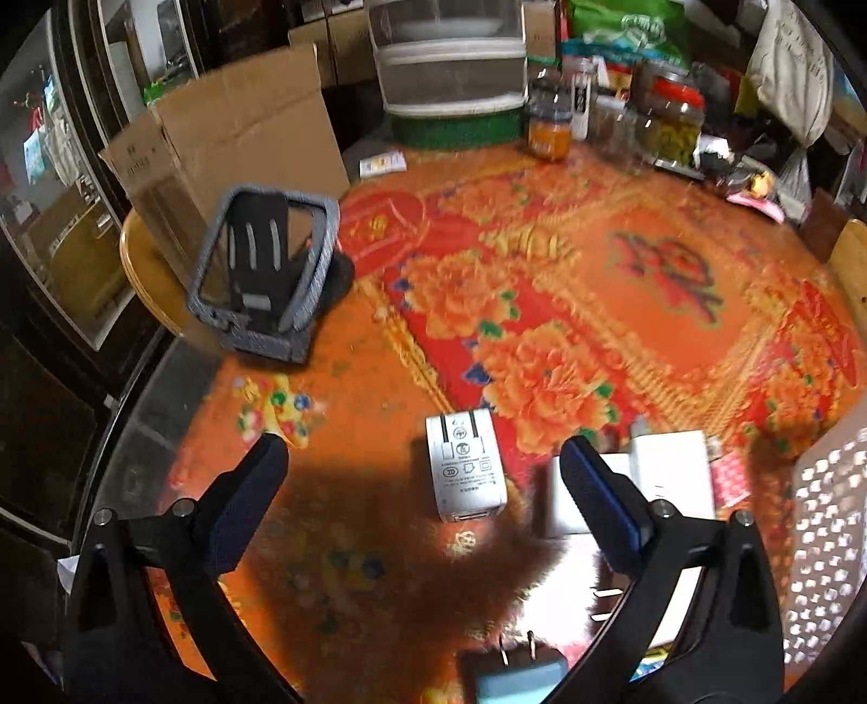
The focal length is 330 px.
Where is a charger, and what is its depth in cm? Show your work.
Pixel: (466, 470)
Edges: (430, 471), (501, 459)
Size in pixels = √((501 - 430)² + (471 - 459)²) = 72 px
True size ≈ 3.2 cm
Depth = focal length × true size / size in pixels = 330 × 3.2 / 72 = 14.7 cm
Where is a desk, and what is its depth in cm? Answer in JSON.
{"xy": [623, 304], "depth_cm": 24.9}
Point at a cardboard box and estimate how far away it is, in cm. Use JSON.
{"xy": [228, 141], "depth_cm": 20.9}
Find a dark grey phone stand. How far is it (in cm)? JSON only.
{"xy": [266, 276], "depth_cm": 23.5}
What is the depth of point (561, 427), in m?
0.197
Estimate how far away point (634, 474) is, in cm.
14.1
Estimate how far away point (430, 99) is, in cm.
42.1
